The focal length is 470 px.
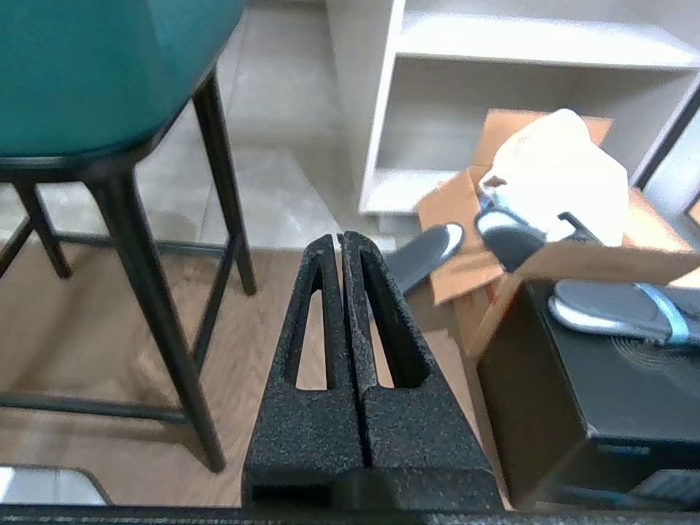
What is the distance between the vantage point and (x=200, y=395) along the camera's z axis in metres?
0.58

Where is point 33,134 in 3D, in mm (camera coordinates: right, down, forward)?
(-214, -87, 298)

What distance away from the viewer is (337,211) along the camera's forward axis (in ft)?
3.73

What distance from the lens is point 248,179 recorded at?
3.924ft

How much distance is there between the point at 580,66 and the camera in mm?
1154

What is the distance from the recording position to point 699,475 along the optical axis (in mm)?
598

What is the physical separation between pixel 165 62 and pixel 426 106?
3.163ft

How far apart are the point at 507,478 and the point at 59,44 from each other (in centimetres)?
77.3

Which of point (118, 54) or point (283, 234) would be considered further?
point (283, 234)

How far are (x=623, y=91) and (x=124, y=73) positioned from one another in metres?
1.05

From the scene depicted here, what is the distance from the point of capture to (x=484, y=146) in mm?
912

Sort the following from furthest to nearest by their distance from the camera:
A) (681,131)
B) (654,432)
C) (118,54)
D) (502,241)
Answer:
1. (681,131)
2. (502,241)
3. (654,432)
4. (118,54)

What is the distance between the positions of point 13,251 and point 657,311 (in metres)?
0.95

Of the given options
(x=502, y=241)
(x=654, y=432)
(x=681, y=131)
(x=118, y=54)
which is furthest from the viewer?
(x=681, y=131)

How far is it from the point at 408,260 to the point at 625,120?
0.58 metres

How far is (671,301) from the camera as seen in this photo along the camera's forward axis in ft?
2.20

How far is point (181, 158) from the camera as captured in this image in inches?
48.48

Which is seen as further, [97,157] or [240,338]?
[240,338]

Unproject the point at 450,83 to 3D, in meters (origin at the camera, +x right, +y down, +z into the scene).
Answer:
(0.243, -0.439, 1.181)

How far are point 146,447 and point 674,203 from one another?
40.85 inches

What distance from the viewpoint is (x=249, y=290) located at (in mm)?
903

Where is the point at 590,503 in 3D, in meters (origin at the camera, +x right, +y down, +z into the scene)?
(0.320, 0.324, 0.655)
